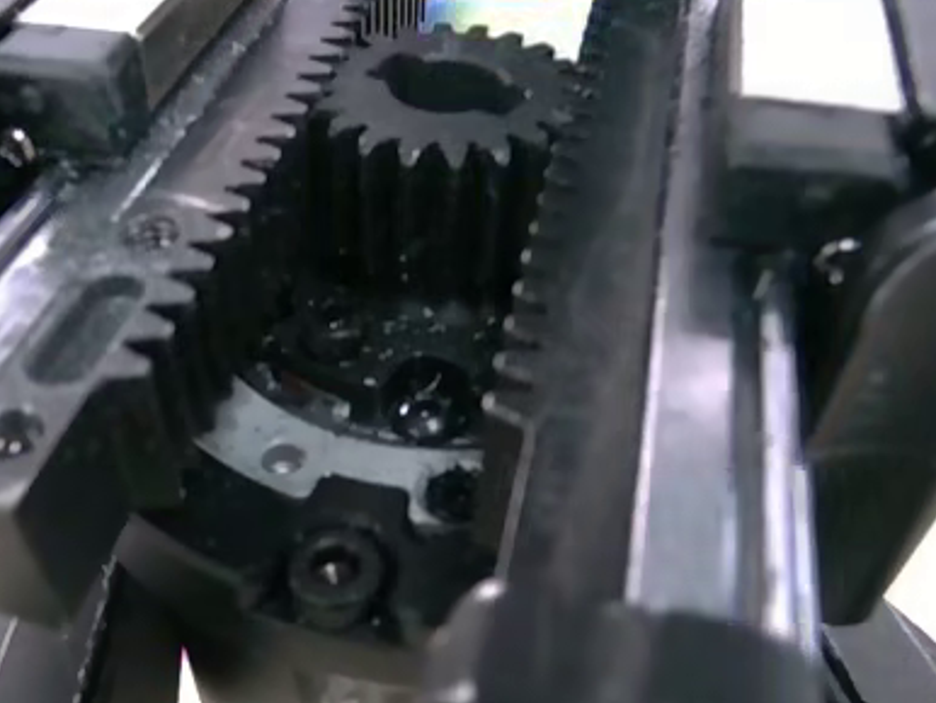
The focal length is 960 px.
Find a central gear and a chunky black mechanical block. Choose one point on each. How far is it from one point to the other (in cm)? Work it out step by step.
Central gear: at (432, 124), depth ≈ 7.0 cm
Chunky black mechanical block: at (432, 253), depth ≈ 7.3 cm
Difference across the image ≈ 0.9 cm
Depth difference = 7.3 - 7.0 = 0.3 cm
Straight-line distance = √(difference across the image² + depth difference²) = √(0.9² + 0.3²) = 0.9 cm
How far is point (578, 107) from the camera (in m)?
0.066
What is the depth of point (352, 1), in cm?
7.7
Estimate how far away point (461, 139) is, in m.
0.069
